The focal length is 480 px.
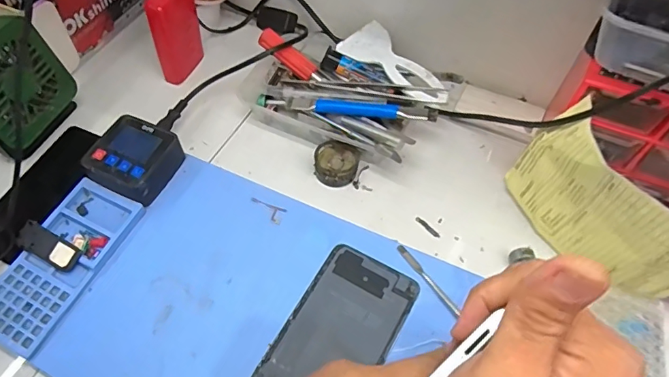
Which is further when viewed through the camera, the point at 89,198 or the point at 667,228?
the point at 89,198

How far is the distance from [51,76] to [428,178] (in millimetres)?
372

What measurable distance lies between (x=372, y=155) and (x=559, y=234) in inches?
6.36

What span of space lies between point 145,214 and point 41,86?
17.1 cm

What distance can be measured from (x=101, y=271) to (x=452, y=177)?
1.038 ft

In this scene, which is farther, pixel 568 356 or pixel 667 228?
pixel 667 228

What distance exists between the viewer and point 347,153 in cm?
44.9

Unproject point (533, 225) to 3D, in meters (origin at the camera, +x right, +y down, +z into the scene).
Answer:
(0.160, 0.031, 0.426)

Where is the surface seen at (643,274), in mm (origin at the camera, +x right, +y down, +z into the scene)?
(208, 59, 368)

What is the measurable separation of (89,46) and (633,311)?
22.49 inches

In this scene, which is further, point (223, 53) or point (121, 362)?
point (223, 53)

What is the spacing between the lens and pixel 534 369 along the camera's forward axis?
0.198 meters

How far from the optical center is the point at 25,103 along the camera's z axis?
0.407 m

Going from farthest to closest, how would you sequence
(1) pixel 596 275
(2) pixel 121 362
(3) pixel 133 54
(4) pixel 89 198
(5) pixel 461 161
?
(3) pixel 133 54 → (5) pixel 461 161 → (4) pixel 89 198 → (2) pixel 121 362 → (1) pixel 596 275

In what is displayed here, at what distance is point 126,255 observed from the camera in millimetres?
377

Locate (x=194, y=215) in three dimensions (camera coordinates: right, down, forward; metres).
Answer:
(-0.123, 0.023, 0.401)

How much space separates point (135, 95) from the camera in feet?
1.681

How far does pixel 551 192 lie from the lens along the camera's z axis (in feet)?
1.315

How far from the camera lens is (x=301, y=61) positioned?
482 millimetres

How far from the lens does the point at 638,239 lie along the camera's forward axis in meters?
0.355

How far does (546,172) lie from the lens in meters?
0.398

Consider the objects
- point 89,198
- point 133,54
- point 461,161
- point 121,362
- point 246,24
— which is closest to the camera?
point 121,362

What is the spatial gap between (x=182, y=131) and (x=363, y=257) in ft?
0.714
